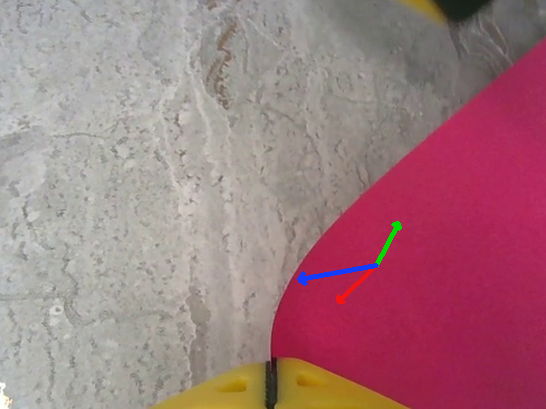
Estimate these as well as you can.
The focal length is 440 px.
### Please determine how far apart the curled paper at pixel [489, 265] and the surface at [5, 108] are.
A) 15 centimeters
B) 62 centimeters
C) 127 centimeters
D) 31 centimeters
A) 15 centimeters

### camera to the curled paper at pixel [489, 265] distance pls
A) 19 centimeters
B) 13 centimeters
B) 13 centimeters

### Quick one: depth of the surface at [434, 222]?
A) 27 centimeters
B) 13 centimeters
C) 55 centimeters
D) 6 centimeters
B) 13 centimeters

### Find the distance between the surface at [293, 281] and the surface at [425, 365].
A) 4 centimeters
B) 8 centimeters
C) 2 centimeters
A) 4 centimeters

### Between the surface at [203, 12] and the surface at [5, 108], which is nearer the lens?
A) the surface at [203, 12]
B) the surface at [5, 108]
B) the surface at [5, 108]

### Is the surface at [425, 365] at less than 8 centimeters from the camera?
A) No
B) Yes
A) No

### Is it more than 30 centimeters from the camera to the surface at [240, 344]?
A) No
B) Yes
A) No

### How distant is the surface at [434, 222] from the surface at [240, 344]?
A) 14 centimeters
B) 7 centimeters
B) 7 centimeters

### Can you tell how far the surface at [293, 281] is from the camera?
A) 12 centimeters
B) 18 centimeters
A) 12 centimeters

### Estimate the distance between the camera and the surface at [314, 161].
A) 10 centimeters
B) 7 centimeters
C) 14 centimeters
C) 14 centimeters

